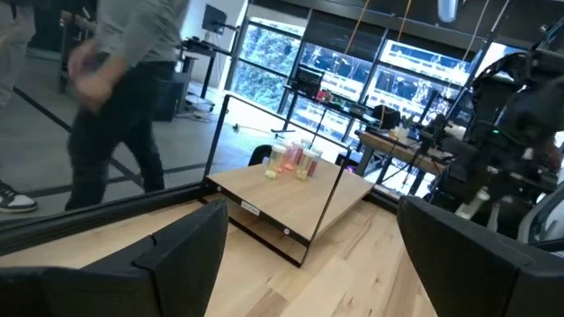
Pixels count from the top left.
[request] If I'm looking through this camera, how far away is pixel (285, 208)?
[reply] 455 millimetres from the camera.
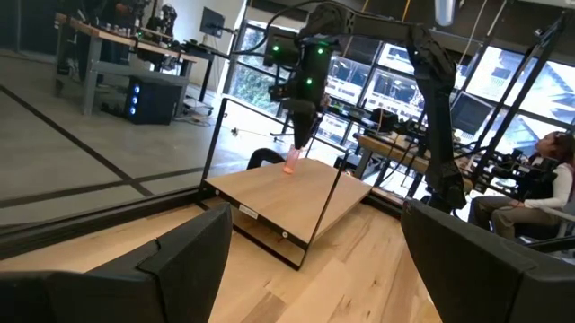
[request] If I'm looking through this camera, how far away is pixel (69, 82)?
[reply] 3143 millimetres from the camera.
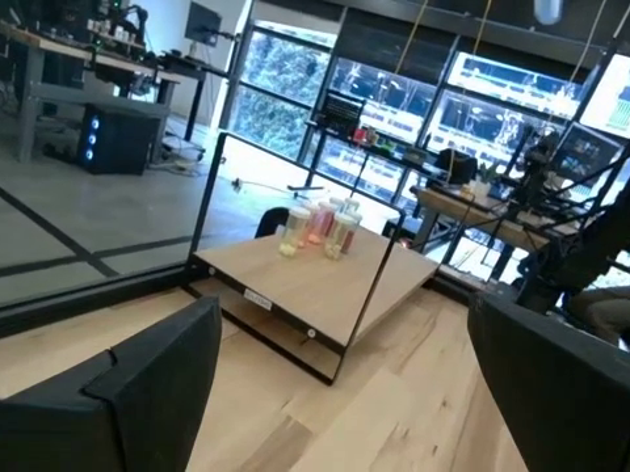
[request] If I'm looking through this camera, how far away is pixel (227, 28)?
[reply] 4236 millimetres from the camera.
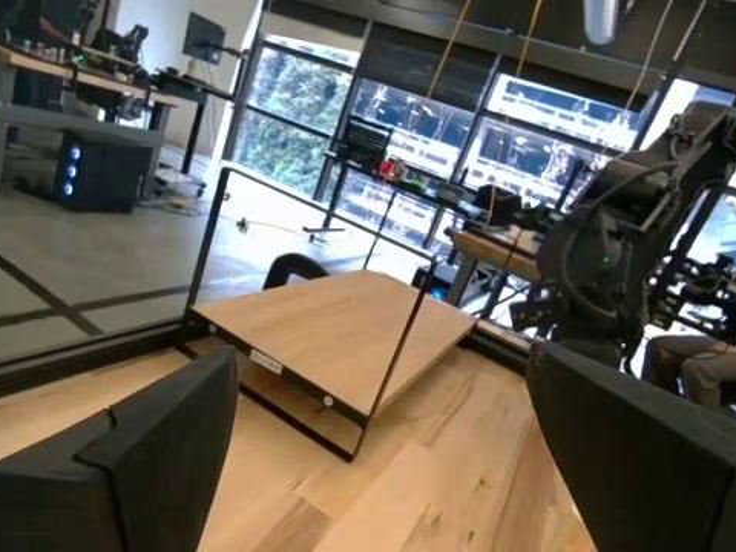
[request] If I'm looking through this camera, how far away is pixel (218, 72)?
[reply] 4203 millimetres from the camera.
